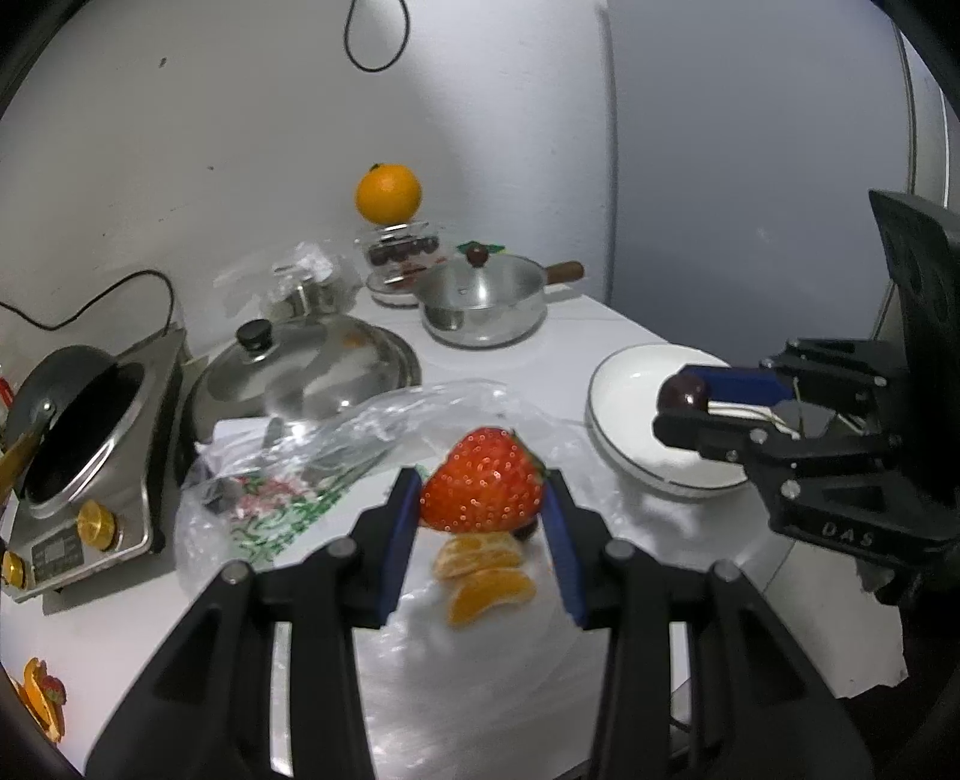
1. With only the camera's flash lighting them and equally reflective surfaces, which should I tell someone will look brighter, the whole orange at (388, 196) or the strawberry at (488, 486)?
The strawberry.
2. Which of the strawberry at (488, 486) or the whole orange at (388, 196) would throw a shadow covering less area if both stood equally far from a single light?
The strawberry.
